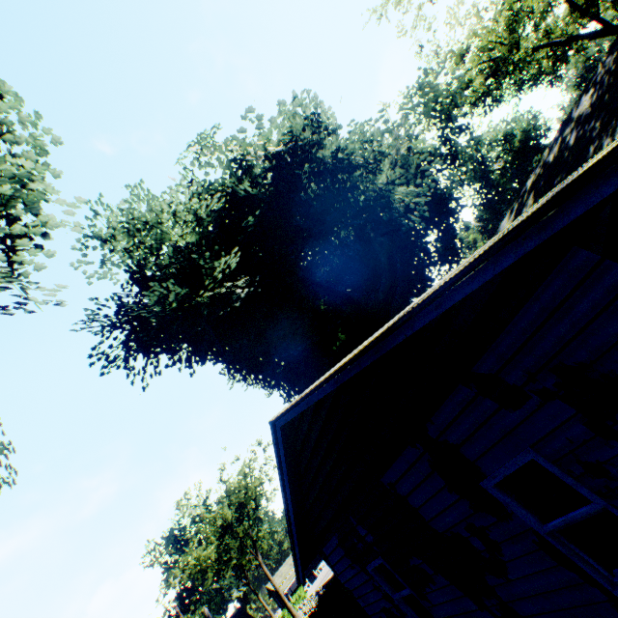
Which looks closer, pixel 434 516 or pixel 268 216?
pixel 434 516

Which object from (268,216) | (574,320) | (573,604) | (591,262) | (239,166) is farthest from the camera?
(239,166)

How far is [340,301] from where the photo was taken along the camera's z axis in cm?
1997

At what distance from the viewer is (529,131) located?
250ft

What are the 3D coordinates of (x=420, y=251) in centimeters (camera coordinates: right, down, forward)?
(793, -409, 2198)

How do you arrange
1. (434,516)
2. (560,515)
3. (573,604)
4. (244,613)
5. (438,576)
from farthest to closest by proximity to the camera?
(244,613), (560,515), (438,576), (434,516), (573,604)

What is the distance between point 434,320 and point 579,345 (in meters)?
1.31

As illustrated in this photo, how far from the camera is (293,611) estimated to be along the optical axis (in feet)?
112

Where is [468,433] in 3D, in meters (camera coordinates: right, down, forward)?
(2.03, 1.58, 3.93)

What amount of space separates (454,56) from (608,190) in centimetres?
3212

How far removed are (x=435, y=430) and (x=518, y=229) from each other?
10.00 ft

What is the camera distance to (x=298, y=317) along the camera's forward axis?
20016mm

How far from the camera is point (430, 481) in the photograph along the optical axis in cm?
473

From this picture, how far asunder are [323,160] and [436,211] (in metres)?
11.7

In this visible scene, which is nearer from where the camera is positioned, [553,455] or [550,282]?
[550,282]

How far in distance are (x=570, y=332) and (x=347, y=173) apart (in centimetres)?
1622

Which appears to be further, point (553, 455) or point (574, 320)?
point (553, 455)

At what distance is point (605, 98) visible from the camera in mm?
10266

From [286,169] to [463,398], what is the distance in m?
17.6

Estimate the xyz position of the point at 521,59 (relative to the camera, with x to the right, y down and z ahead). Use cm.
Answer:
(1764, -2067, 2559)

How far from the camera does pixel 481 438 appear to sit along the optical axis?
384 centimetres

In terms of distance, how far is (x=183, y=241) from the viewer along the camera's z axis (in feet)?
55.0

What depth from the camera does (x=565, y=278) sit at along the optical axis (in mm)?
2666
